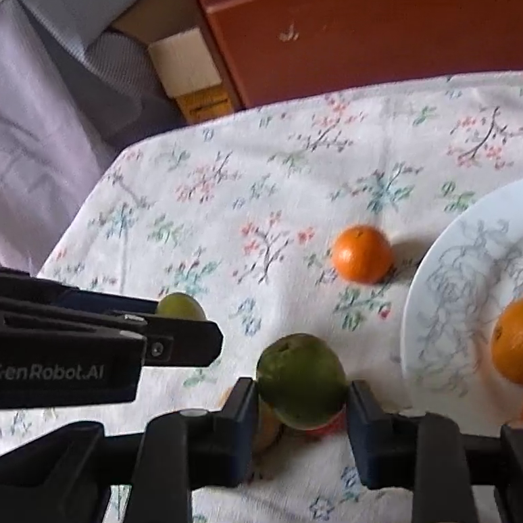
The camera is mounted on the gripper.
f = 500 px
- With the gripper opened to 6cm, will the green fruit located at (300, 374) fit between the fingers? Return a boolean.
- True
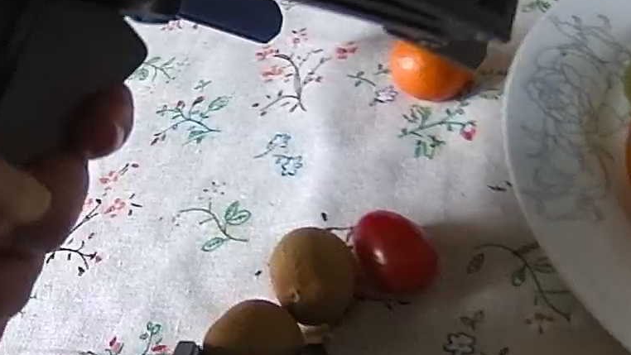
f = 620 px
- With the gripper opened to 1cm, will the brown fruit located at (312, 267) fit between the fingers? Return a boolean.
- False
